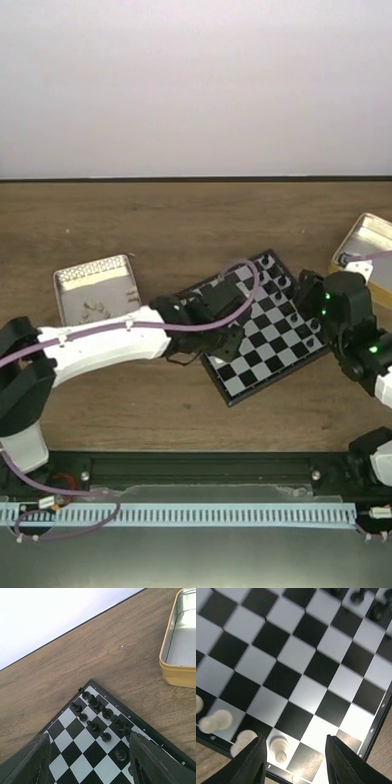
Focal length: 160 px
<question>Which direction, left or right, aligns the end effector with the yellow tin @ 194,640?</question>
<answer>right</answer>
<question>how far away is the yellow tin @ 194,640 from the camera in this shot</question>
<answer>298 millimeters</answer>
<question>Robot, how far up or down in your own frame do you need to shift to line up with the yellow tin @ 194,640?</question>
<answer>23 millimeters up</answer>
